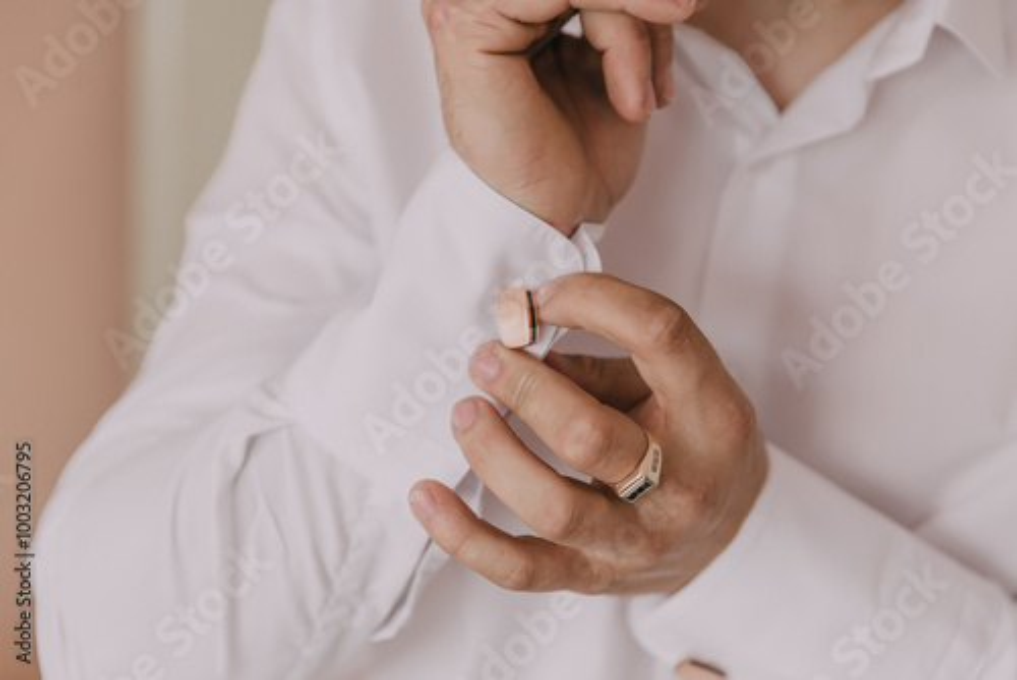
### please estimate depth for the gold ring
(Unit: millimeters)
about 451 millimeters

### How far is the gold ring @ 641,473 away from the point at 308,157? (Unit: millimeters)
about 227 millimeters

### I need the depth offset of the point at 308,157 relative to the point at 704,567, please. (Unit: millimeters)
about 82 millimeters

### In the actual world, the point at 883,455 is how far from the point at 761,564? (Unit: millimeters)
about 79 millimeters

